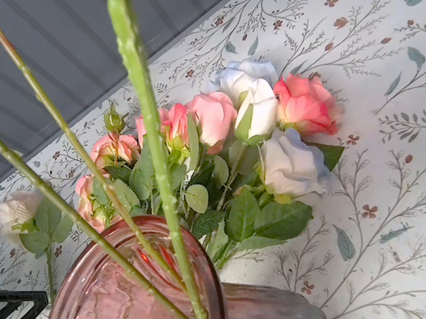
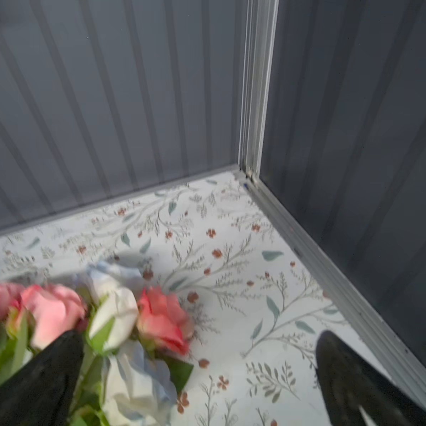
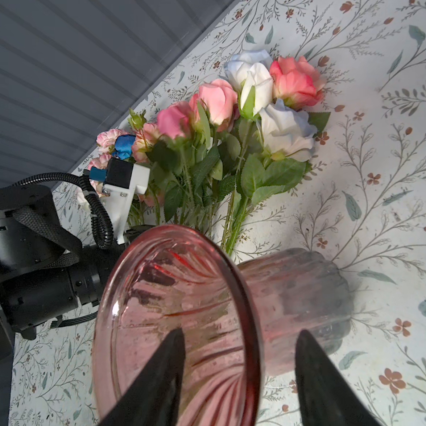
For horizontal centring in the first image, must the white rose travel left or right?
left

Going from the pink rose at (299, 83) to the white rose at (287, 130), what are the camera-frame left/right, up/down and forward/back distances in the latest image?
0.016 metres left / 0.054 metres down / 0.010 metres back

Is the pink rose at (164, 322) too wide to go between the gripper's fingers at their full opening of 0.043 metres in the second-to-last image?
yes

